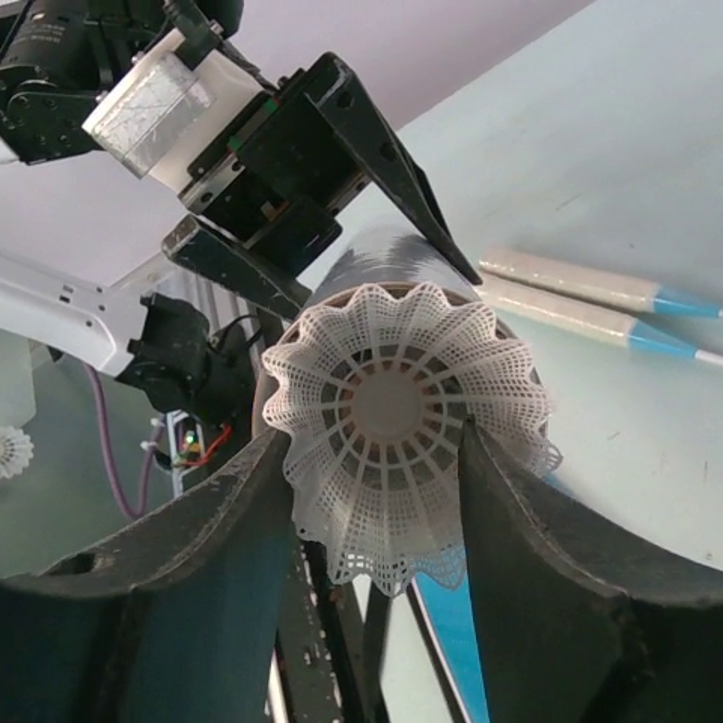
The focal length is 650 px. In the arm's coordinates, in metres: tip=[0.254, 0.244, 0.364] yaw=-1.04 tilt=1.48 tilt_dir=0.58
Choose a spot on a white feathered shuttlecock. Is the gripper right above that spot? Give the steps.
White feathered shuttlecock: pixel (396, 365)
Spot straight below the gripper: (375, 435)
Gap right in the picture ≈ 0.010 m
Gap up in the picture ≈ 0.011 m
Picture right, in the arm's axes = (cos(yaw), sin(yaw)) = (cos(-1.04), sin(-1.04)) = (0.506, -0.862)
Picture up, in the arm's axes = (-sin(yaw), cos(yaw)) = (0.862, 0.506)
Move = gap right · picture right + gap up · picture up = 0.010 · (0.506, -0.862) + 0.011 · (0.862, 0.506) = (0.015, -0.003) m
Goal = tip + move = (0.254, 0.244) + (0.015, -0.003) = (0.269, 0.241) m
Length of the move = √(0.015² + (-0.003)²) = 0.015 m
Lined up (within 0.02 m)? 0.015 < 0.02, so yes
